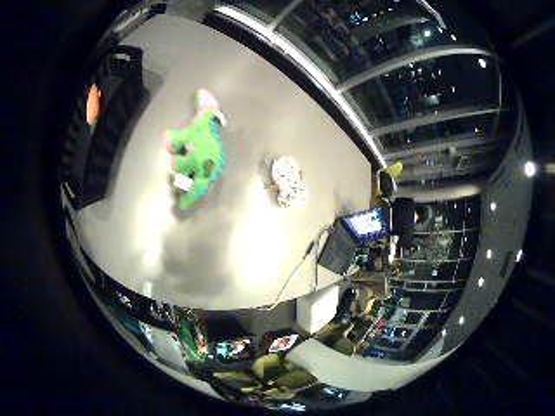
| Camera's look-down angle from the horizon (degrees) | 57° |
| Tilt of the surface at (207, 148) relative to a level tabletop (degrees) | 16° |
